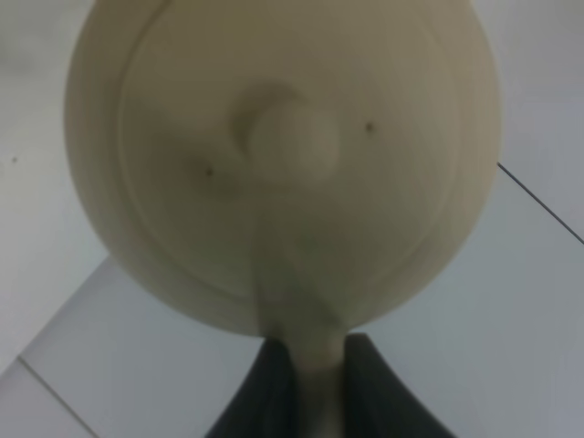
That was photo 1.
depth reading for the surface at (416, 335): 48.5cm
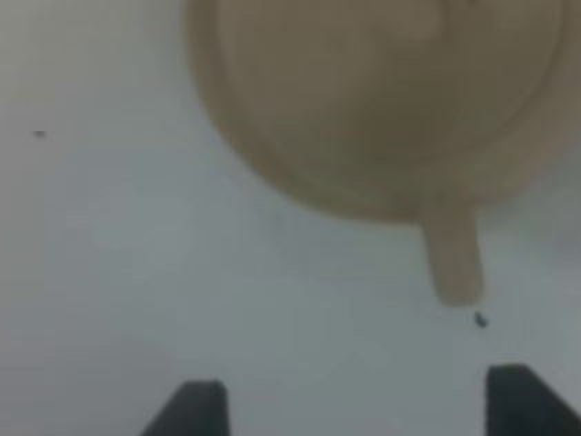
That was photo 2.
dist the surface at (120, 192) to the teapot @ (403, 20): 9.1cm
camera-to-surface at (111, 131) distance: 23.4cm
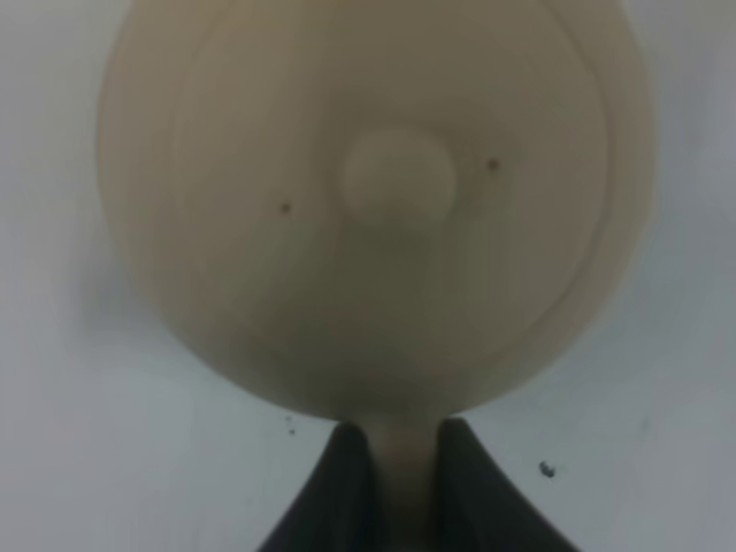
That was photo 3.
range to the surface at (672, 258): 16.3cm
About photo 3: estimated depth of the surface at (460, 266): 15.0cm
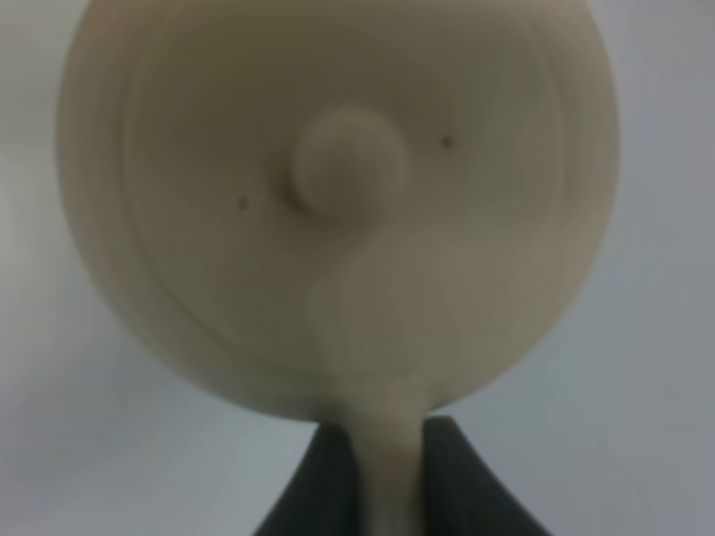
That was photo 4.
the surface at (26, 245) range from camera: 16.0cm
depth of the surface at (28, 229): 15.9cm
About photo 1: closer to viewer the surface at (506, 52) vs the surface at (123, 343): the surface at (506, 52)
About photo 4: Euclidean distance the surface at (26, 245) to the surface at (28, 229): 0.3cm
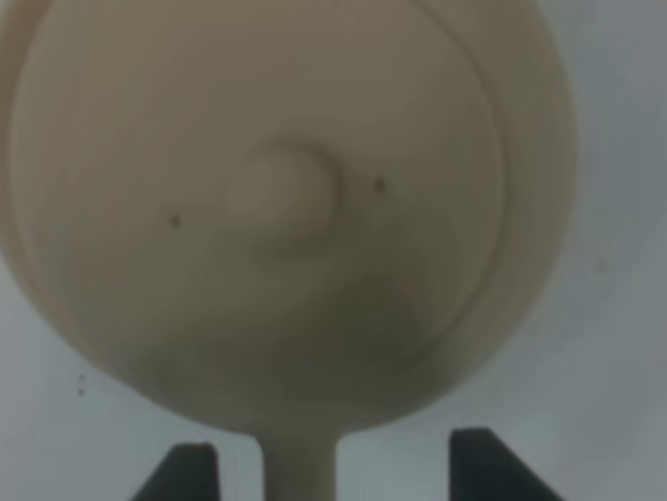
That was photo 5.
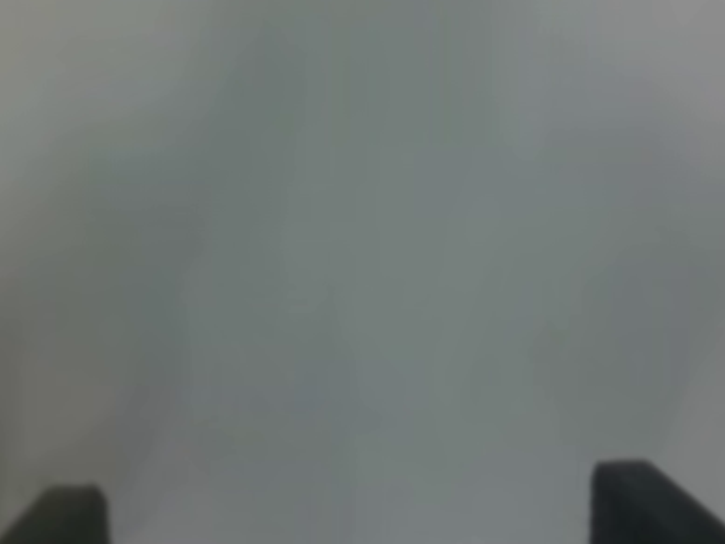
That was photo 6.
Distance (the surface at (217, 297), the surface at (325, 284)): 1.7cm
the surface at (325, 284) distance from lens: 17.2cm
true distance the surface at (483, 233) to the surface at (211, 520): 6.1cm
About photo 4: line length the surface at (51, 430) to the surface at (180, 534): 7.0cm
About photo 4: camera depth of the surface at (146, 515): 21.2cm
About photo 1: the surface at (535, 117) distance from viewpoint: 43.1cm
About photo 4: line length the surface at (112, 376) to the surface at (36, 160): 6.1cm
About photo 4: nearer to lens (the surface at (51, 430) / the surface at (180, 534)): the surface at (51, 430)
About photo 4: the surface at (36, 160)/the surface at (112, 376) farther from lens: the surface at (112, 376)
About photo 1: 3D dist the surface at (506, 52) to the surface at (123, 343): 40.0cm
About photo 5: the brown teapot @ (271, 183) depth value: 16.0cm
